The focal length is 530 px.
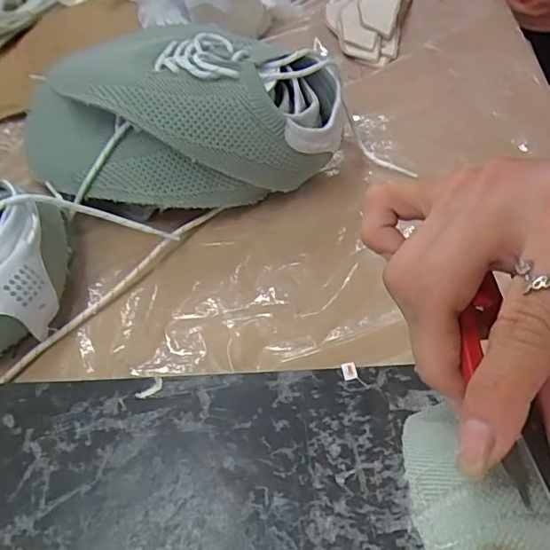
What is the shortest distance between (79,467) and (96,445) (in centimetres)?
1.3

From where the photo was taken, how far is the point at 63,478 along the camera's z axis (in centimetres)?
26.2

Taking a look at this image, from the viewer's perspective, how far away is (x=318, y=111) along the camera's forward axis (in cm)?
41.1

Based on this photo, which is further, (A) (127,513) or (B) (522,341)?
(A) (127,513)

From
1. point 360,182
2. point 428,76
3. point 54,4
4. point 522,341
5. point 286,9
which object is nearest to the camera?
point 522,341

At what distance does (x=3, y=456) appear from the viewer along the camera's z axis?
27.3 cm

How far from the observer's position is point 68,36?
68.3 centimetres

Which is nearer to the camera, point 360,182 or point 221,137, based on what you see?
point 221,137

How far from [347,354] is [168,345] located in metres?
0.114

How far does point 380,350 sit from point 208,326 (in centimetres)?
11.2

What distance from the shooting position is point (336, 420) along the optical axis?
0.270 m

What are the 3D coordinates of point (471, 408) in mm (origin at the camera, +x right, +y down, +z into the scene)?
(55, 37, 147)

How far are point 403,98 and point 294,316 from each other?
0.949ft

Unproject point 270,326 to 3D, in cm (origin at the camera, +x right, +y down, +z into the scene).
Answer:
(-0.3, 3.3, 33.6)

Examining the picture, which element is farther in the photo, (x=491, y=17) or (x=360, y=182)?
(x=491, y=17)

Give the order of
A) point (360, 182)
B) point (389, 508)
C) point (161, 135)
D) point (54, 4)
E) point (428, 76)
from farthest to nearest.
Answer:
point (54, 4)
point (428, 76)
point (360, 182)
point (161, 135)
point (389, 508)

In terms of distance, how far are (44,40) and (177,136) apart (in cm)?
45.5

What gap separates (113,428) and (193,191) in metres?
0.188

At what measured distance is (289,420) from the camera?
0.272m

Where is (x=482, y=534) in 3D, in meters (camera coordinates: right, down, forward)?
(0.057, 0.071, 0.144)

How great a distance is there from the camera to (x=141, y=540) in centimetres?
23.9

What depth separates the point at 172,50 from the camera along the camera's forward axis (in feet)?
1.306

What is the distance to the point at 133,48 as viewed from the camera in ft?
1.363
